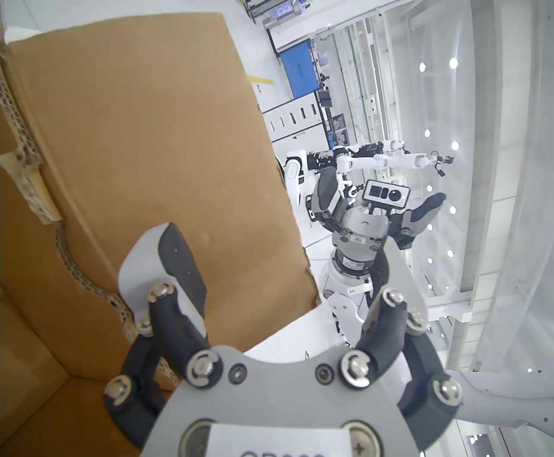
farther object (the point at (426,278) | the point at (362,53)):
point at (426,278)
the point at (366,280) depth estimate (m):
0.30
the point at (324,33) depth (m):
5.69
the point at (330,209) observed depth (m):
0.25
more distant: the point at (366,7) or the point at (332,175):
point at (366,7)
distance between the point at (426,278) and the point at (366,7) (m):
10.04
